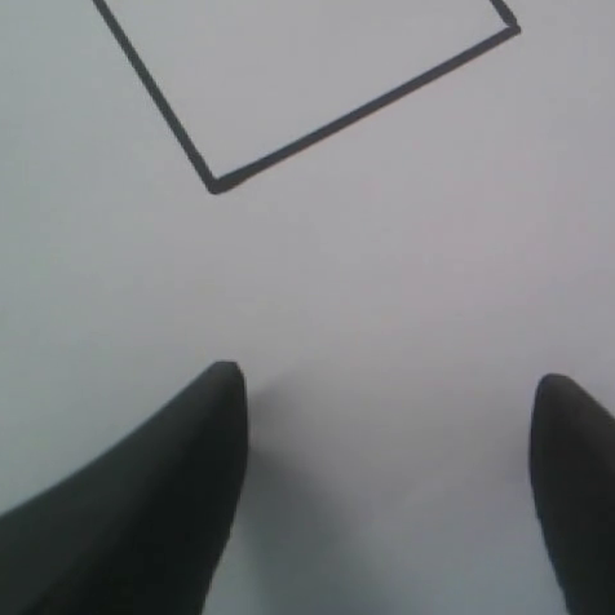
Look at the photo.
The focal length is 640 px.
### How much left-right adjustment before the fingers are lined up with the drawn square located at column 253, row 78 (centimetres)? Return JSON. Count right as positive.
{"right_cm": -3.6}

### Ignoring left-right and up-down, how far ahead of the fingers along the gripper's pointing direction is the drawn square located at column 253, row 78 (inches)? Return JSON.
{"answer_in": 2.7}

